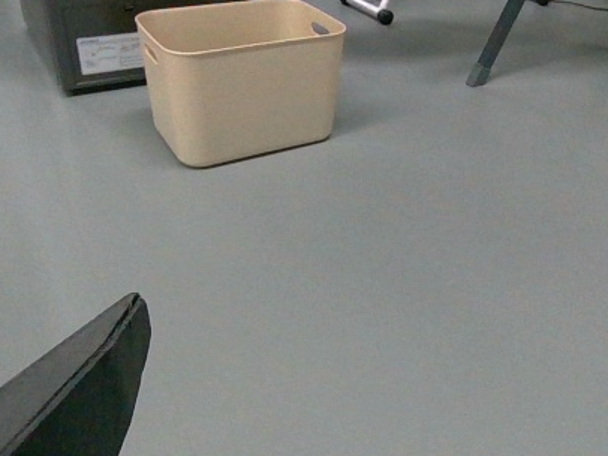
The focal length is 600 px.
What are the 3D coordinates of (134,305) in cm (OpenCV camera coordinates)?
(-2.8, 1.3, 9.9)

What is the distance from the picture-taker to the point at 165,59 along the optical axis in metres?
1.046

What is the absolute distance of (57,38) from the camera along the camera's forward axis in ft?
4.191

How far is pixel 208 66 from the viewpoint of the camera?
1.057 m

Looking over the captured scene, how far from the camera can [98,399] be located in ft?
0.280

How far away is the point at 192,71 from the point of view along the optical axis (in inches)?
41.42

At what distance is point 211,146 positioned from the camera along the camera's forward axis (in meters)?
1.144

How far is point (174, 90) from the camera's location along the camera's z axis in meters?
1.076

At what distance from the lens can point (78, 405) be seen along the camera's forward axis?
8.0cm

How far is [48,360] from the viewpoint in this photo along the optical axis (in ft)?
0.273
